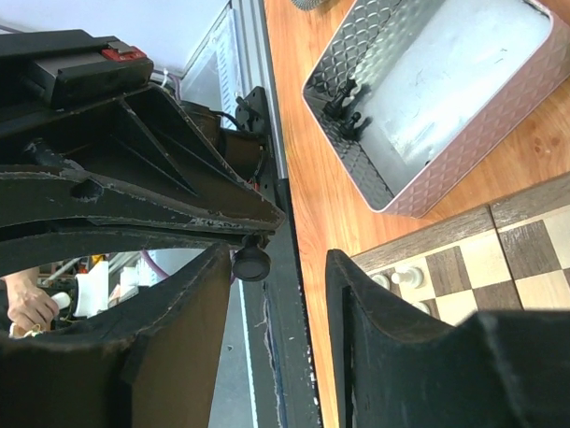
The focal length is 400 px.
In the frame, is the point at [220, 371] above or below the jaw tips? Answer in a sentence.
In the frame, the point at [220, 371] is below the jaw tips.
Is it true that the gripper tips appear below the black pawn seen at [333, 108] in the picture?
Yes.
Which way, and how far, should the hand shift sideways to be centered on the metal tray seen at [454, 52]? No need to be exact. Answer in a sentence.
Measured sideways from the fingers, the position of the metal tray seen at [454, 52] is 14cm right.
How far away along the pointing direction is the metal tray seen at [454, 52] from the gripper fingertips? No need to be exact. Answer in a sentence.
The axial distance from the jaws to the metal tray seen at [454, 52] is 22cm.
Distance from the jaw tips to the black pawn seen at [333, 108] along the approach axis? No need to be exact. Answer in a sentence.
Along the tool axis, the black pawn seen at [333, 108] sits beyond the tool tip by 25cm.
